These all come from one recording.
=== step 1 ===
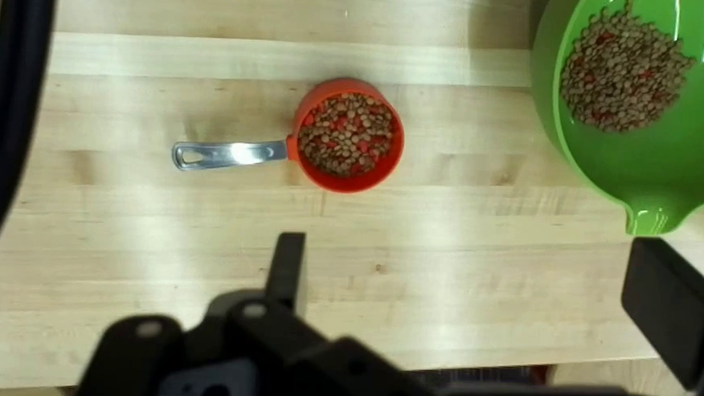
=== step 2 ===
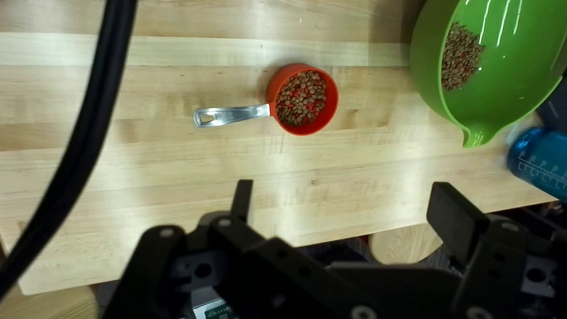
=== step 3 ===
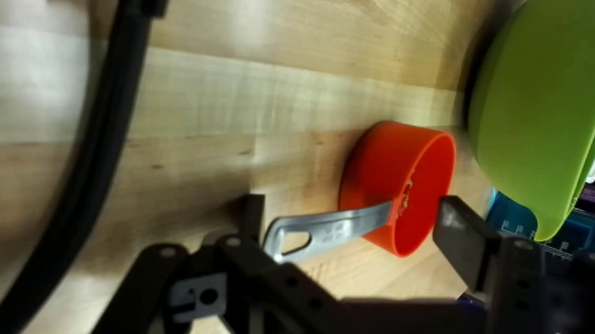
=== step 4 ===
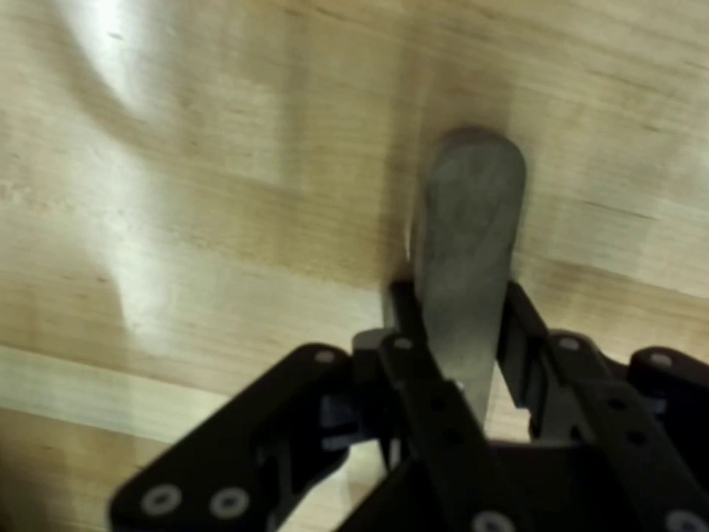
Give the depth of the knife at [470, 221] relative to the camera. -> 14.4 centimeters
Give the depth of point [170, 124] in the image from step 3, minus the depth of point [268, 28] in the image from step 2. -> -20.5 centimeters
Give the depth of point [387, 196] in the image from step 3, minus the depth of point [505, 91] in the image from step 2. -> -21.0 centimeters
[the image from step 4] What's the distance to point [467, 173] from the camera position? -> 13.8 centimeters
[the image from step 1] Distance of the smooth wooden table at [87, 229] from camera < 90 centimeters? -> Yes
